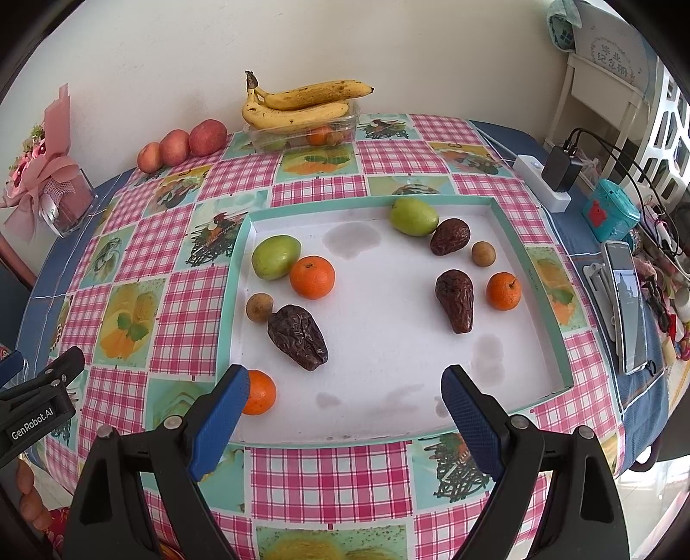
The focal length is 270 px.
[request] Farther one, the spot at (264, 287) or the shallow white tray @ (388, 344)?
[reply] spot at (264, 287)
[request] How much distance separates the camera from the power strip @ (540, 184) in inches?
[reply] 11.7
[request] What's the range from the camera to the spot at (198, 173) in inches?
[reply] 14.7
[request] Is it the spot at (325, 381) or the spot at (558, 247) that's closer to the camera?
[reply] spot at (325, 381)
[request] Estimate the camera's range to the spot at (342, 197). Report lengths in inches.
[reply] 12.2
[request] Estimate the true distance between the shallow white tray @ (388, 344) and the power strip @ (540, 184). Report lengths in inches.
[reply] 13.8
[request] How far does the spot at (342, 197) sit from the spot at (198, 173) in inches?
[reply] 10.8
